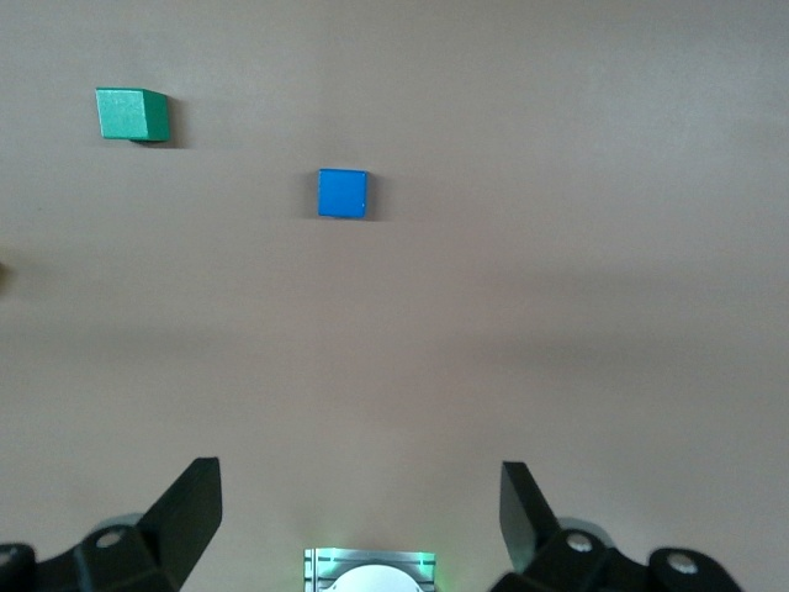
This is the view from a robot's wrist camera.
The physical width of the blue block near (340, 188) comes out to 5.2 cm.
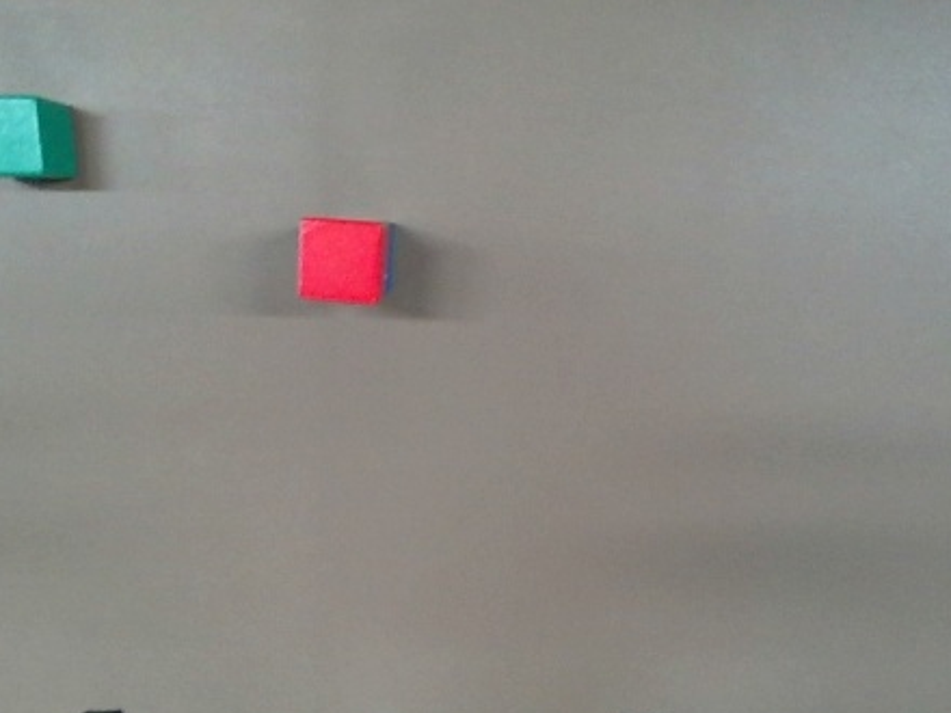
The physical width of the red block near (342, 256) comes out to 5.9 cm.
